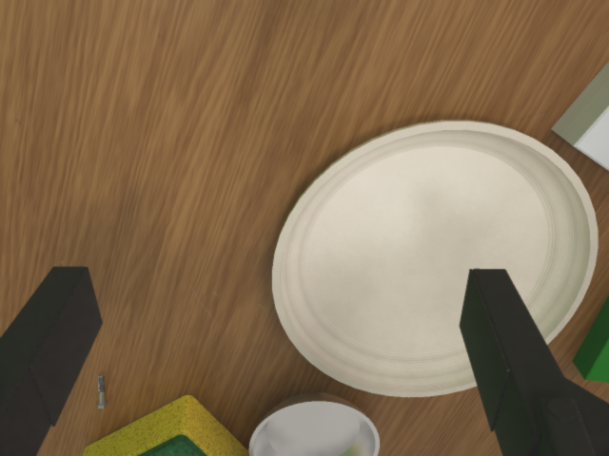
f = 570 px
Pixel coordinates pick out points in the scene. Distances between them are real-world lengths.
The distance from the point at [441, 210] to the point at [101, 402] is 7.3 inches.
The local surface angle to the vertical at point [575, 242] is 40 deg.
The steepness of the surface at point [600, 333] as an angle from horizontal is 90 deg.
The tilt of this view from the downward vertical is 29 deg.
